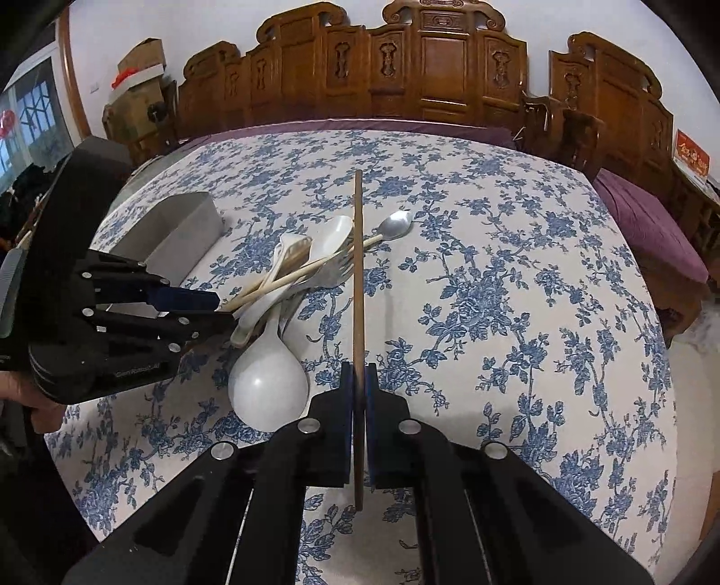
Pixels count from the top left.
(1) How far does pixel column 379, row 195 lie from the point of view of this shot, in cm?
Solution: 33.5 cm
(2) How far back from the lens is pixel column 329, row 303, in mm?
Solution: 230 mm
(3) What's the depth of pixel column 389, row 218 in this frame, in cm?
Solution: 27.0 cm
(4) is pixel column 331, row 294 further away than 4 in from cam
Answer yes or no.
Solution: Yes
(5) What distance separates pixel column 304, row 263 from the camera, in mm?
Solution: 257 mm
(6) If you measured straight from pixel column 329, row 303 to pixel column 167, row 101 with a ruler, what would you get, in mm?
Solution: 2124 mm
